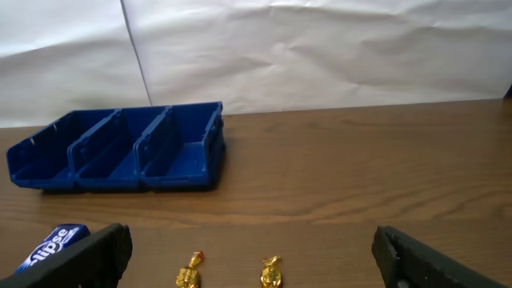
Question: Express the gold candy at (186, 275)'s location in a fingertip-centered frame whose axes match the camera (x forward, y left, z up). Units: inches.
Answer: (6.6, 2.8, -4.0)

